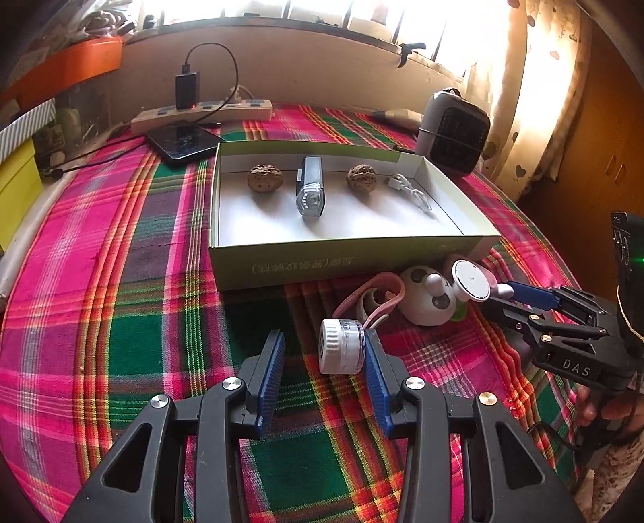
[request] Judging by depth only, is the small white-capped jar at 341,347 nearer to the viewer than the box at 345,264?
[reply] yes
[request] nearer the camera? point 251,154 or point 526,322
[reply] point 526,322
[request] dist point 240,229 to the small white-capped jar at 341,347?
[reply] 11 centimeters
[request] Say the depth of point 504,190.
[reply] 77 centimeters
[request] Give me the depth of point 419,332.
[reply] 15 centimeters
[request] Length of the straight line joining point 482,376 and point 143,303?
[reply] 23 centimeters
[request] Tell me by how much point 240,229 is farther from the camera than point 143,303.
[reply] 5 centimeters
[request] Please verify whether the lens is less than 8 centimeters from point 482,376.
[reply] no
